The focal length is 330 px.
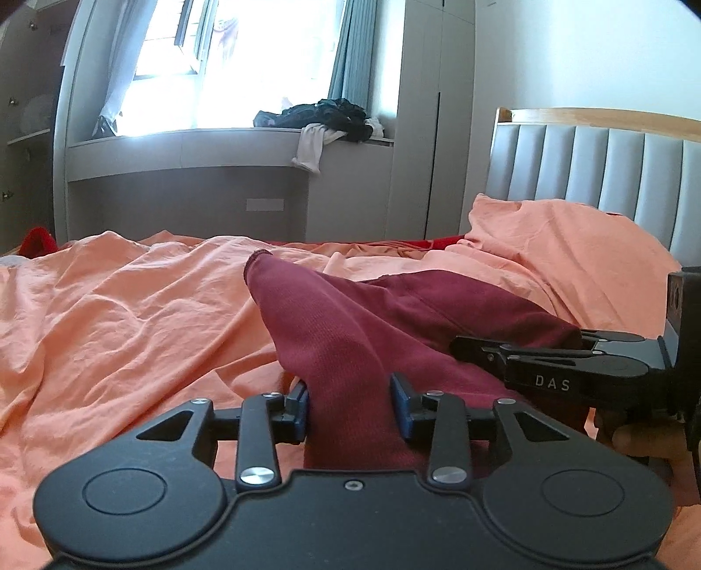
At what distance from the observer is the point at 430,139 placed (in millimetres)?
1826

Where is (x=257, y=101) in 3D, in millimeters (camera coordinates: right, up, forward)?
(-709, 1477, 1991)

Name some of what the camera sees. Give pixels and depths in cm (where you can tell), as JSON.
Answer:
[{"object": "dark red garment", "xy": [359, 325]}, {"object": "orange pillow", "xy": [561, 236], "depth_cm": 61.3}, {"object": "grey padded headboard", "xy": [613, 166], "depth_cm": 83.4}, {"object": "orange bed sheet", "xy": [131, 316], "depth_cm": 35.1}]

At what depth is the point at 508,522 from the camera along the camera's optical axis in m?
0.05

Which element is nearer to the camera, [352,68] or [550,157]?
[550,157]

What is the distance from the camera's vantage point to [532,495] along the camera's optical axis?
5.2 cm

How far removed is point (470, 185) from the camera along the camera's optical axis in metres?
1.99

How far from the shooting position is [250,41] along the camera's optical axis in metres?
1.79

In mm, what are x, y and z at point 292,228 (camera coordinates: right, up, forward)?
(-423, 508, 2139)

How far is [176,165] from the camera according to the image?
141.9 centimetres

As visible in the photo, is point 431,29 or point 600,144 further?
point 431,29

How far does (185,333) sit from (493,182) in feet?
5.04

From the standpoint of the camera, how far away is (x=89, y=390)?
22.9cm

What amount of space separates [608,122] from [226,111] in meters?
2.31

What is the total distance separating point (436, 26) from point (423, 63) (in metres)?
0.35

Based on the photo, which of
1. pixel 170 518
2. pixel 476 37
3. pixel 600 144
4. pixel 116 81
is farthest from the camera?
pixel 476 37

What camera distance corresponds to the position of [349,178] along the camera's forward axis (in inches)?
68.80

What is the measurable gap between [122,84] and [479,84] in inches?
91.90
